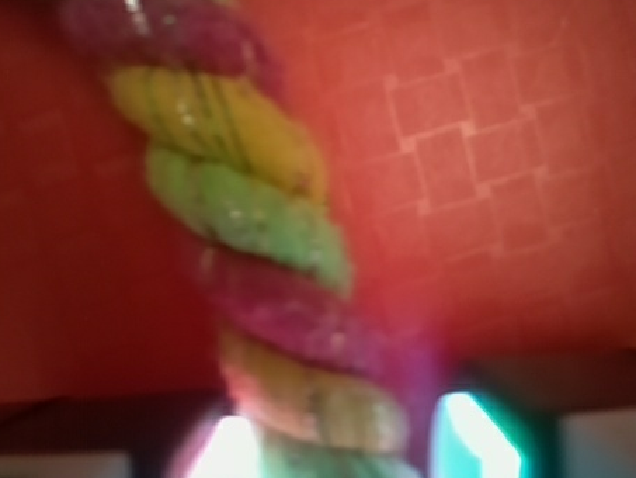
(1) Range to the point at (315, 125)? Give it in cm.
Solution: approx. 6.2 centimetres
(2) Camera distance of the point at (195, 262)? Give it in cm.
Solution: approx. 6.3 centimetres
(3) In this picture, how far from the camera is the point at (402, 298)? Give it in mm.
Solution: approx. 64 millimetres
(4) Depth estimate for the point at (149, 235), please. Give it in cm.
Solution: approx. 6.4 centimetres
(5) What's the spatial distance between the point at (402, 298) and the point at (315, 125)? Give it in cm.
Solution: approx. 2.6 centimetres
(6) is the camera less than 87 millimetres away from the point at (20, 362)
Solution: yes
